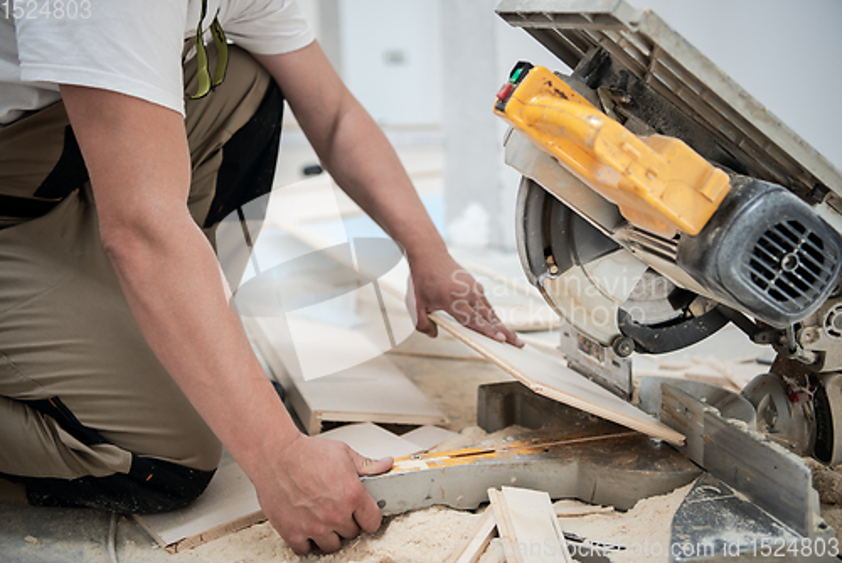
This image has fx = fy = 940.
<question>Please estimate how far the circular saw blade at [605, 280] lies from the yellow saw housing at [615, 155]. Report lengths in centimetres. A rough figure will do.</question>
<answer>26</answer>
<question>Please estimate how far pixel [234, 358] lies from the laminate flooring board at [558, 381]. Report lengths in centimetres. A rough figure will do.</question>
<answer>36</answer>
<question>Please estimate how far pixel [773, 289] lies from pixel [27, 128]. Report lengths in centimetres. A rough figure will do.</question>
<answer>79</answer>
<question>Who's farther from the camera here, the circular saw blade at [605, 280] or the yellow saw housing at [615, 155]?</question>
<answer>circular saw blade</answer>
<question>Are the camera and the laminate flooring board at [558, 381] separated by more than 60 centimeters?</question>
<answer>yes</answer>
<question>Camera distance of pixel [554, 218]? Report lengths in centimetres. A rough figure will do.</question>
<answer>106</answer>
